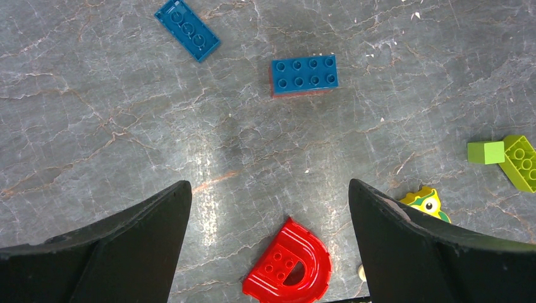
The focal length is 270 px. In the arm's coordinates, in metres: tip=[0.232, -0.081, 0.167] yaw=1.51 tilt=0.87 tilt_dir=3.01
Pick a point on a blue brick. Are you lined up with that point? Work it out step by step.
Blue brick: pixel (181, 21)
Spot straight below the gripper: (257, 166)
Offset right in the picture ≈ -0.078 m
Offset up in the picture ≈ 0.151 m
Picture right, in the arm's axes = (cos(yaw), sin(yaw)) = (cos(1.51), sin(1.51)) = (0.061, 0.998)
Picture up, in the arm's axes = (-sin(yaw), cos(yaw)) = (-0.998, 0.061)
Move = offset right · picture right + offset up · picture up = -0.078 · (0.061, 0.998) + 0.151 · (-0.998, 0.061) = (-0.155, -0.069) m
New position = tip + move = (0.232, -0.081) + (-0.155, -0.069) = (0.077, -0.150) m
Length of the move = √((-0.155)² + (-0.069)²) = 0.170 m
Lined up (within 0.02 m)? 0.170 ≥ 0.02, so no
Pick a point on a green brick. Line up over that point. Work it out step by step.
Green brick: pixel (486, 151)
Spot straight below the gripper: (257, 166)
Offset right in the picture ≈ 0.258 m
Offset up in the picture ≈ 0.016 m
Picture right, in the arm's axes = (cos(yaw), sin(yaw)) = (cos(1.51), sin(1.51)) = (0.061, 0.998)
Picture up, in the arm's axes = (-sin(yaw), cos(yaw)) = (-0.998, 0.061)
Move = offset right · picture right + offset up · picture up = 0.258 · (0.061, 0.998) + 0.016 · (-0.998, 0.061) = (0.000, 0.258) m
New position = tip + move = (0.232, -0.081) + (0.000, 0.258) = (0.232, 0.177) m
Length of the move = √(0.000² + 0.258²) = 0.258 m
Lined up to begin with (within 0.02 m)? 0.258 ≥ 0.02, so no
